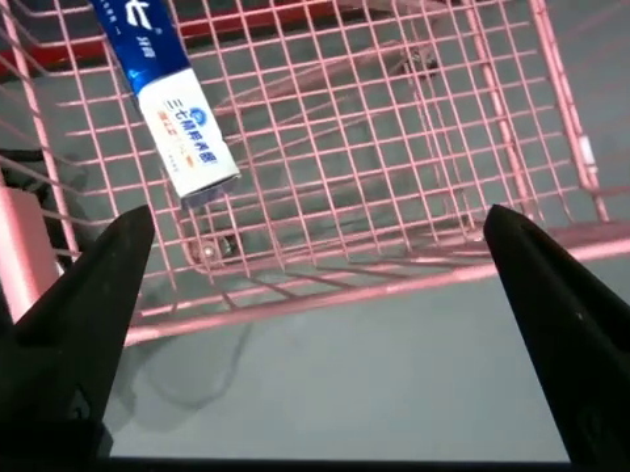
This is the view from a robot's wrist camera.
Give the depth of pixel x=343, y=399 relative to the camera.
About 91.1 cm from the camera.
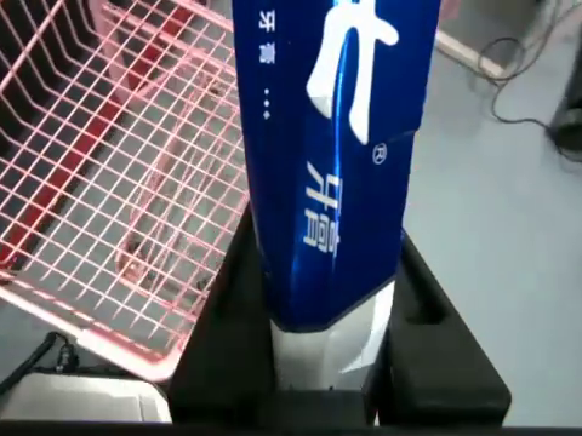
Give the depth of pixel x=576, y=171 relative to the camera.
About 119.0 cm from the camera.
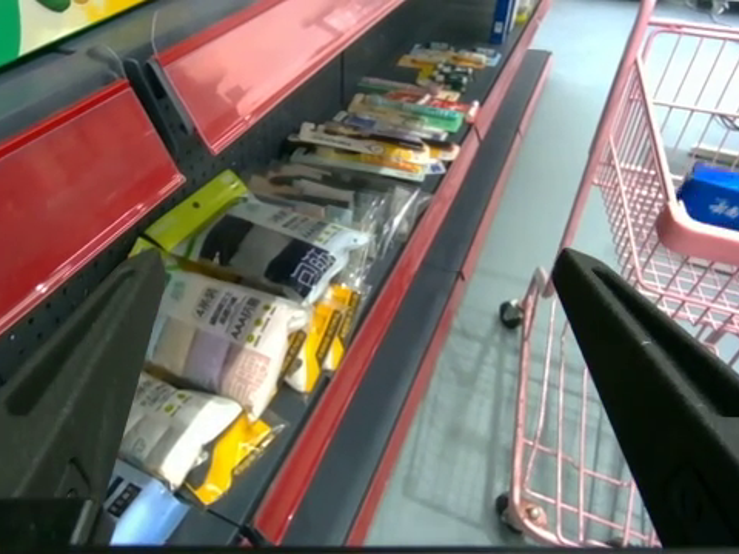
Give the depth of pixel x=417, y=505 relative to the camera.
About 97.4 cm from the camera.
